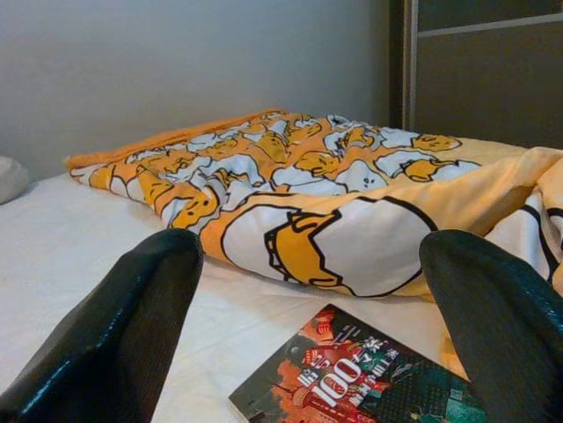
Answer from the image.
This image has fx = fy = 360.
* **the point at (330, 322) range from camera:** 36.5 centimeters
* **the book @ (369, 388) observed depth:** 29.9 centimeters
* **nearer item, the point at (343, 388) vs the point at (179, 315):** the point at (179, 315)
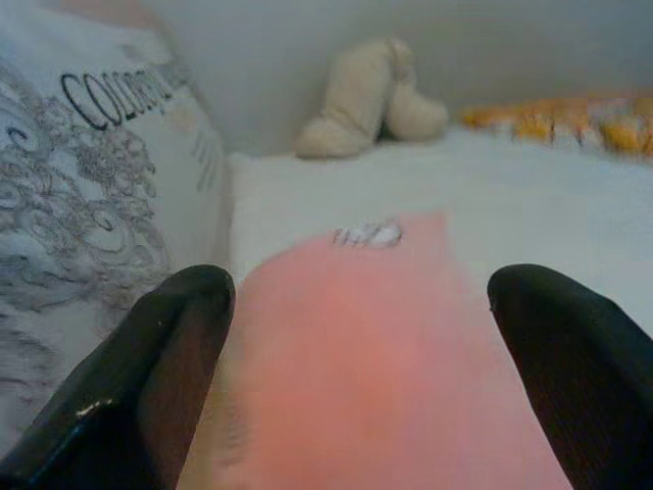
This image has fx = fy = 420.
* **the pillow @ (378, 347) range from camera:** 29.9 centimeters
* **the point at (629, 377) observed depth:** 6.0 centimeters
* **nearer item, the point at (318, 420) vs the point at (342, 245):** the point at (318, 420)
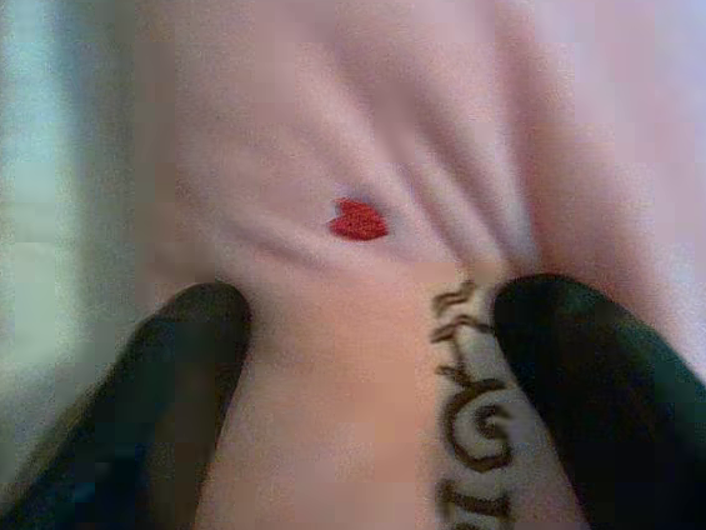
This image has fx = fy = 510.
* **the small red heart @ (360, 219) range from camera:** 9.5 centimeters
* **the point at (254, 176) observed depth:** 9.7 centimeters
